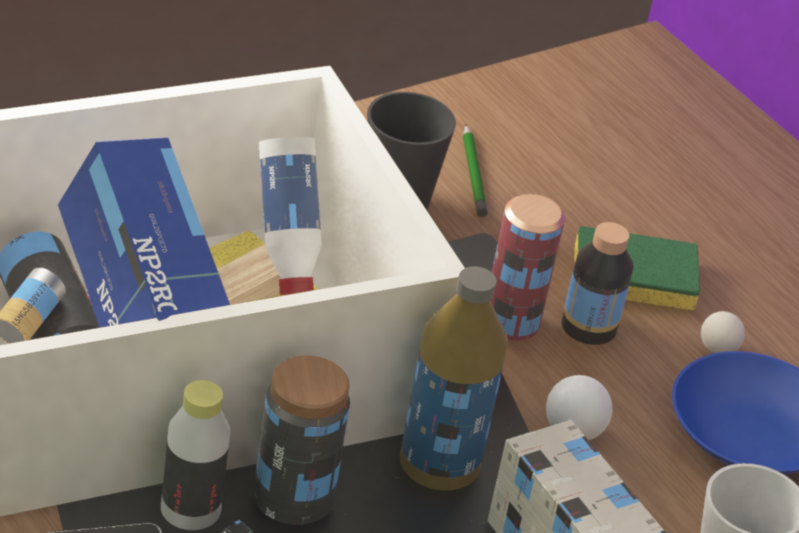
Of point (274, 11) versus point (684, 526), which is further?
point (274, 11)

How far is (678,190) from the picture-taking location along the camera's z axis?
2258 mm

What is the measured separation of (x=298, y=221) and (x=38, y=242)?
0.743 feet

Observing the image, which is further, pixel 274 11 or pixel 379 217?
pixel 274 11

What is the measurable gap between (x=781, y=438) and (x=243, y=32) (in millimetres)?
1810

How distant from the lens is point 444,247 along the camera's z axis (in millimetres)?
1857

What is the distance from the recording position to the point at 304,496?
1.801m

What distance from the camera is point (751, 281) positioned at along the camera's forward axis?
2160 mm

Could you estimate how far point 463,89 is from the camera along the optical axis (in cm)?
234.3

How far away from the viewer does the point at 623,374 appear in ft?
6.660

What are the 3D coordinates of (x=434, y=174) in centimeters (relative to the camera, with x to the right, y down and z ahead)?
(3.2, -8.6, 211.6)

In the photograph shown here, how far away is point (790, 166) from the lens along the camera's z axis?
231.6cm

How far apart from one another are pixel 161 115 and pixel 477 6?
6.066 ft

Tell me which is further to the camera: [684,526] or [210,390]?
[684,526]

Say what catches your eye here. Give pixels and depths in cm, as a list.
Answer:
- bottle [290, 210]: 193.8 cm
- battery [30, 306]: 186.0 cm

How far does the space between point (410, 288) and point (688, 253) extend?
1.373ft

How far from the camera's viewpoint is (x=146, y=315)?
175.5 cm

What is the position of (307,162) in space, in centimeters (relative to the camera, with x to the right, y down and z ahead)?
(-7.9, -8.9, 194.8)
